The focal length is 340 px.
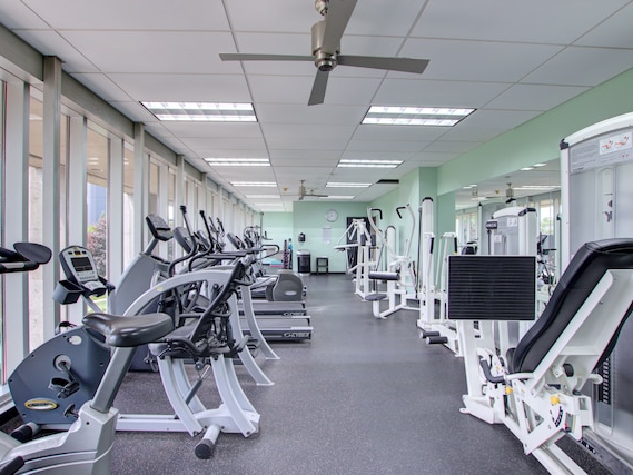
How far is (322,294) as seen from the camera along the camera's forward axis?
25.8ft

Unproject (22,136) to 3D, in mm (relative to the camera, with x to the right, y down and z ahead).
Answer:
(-2271, -782, 2530)

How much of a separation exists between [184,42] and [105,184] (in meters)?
2.77

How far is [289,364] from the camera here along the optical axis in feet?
11.3

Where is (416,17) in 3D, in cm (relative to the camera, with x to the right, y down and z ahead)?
(65, -144, 221)

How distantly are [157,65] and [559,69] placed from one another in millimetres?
3382

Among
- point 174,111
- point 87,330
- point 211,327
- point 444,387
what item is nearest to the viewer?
point 87,330

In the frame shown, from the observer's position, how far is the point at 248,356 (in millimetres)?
2899

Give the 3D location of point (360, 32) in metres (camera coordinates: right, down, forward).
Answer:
(0.31, -1.44, 2.37)

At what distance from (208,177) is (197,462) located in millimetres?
6464

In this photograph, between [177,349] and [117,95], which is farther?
[117,95]

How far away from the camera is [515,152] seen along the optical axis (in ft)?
14.3

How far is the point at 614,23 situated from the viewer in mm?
2285

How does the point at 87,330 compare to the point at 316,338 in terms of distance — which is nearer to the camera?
the point at 87,330

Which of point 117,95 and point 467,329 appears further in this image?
point 117,95

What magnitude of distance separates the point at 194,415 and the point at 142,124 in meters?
3.60

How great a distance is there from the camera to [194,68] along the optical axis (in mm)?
2820

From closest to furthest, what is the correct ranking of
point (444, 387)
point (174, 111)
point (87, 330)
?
point (87, 330) → point (444, 387) → point (174, 111)

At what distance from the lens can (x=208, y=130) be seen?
14.5ft

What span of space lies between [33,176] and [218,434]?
3.21 metres

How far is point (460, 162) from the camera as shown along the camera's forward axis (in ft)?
19.1

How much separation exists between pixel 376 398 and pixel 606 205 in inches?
80.6

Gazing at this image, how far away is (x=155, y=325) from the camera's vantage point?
3.86ft
